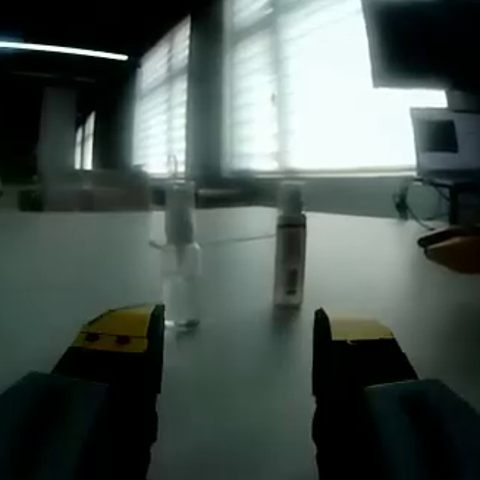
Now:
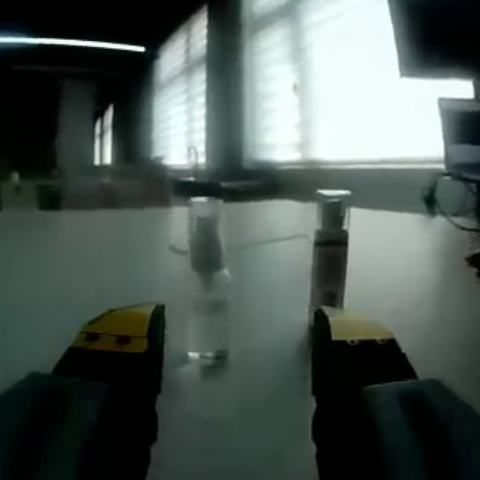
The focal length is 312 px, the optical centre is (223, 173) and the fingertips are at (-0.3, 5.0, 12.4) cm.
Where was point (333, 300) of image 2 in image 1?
[295, 277]
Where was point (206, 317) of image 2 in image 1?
[178, 288]
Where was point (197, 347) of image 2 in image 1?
[171, 315]
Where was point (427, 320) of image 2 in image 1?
[401, 312]
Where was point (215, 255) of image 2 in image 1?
[186, 230]
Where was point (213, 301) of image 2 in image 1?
[185, 274]
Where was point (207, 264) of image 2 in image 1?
[179, 237]
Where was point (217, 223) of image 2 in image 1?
[189, 200]
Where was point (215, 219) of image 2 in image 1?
[191, 198]
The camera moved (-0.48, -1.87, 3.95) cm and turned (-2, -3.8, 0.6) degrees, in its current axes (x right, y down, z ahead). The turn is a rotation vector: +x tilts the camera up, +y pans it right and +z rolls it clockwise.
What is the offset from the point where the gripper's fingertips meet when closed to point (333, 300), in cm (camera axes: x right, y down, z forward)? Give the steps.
Same point in image 1: (295, 277)
Lens distortion: too large to triangulate
Estimated depth: about 23.8 cm
Right of the camera: about 9.4 cm
Down from the camera: about 10.8 cm
Offset = (right, down, depth) - fingertips = (9.4, 10.8, 23.8) - (-0.3, 5.0, 12.4) = (9.7, 5.8, 11.4) cm
Between the fingers? no
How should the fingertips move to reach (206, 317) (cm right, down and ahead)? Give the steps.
Same point in image 1: (178, 288)
Lens distortion: too large to triangulate
Estimated depth: about 20.4 cm
Right of the camera: about -1.2 cm
Down from the camera: about 10.2 cm
Offset = (right, down, depth) - fingertips = (-1.2, 10.2, 20.4) - (-0.3, 5.0, 12.4) = (-0.9, 5.2, 8.0) cm
Between the fingers? no
